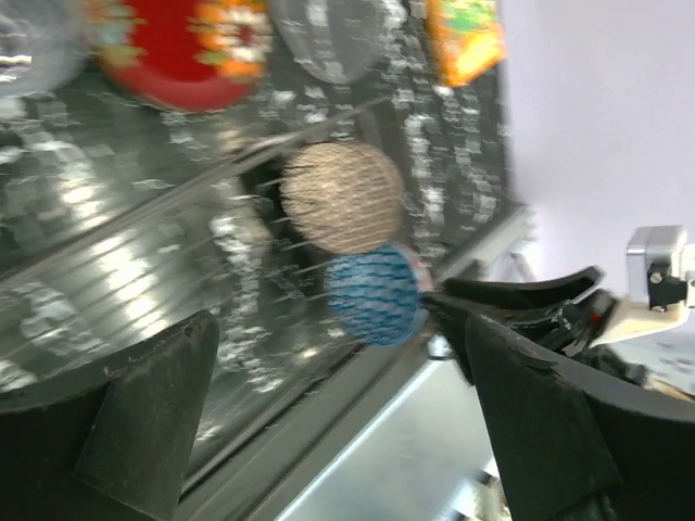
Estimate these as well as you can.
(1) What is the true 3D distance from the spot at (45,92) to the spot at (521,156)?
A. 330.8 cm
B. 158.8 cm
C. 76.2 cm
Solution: C
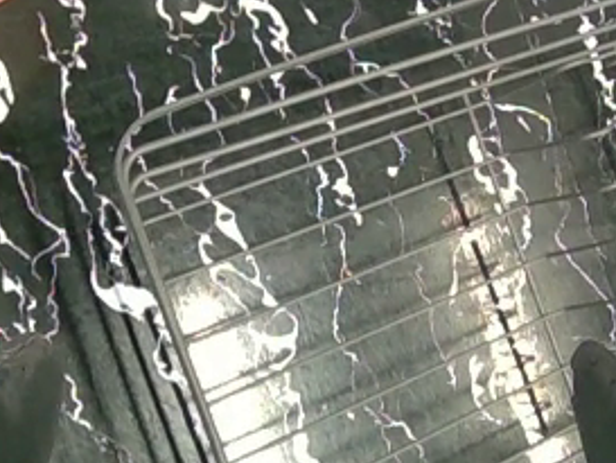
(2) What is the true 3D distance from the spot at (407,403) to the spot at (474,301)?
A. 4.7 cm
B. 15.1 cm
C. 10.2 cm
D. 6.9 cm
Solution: D
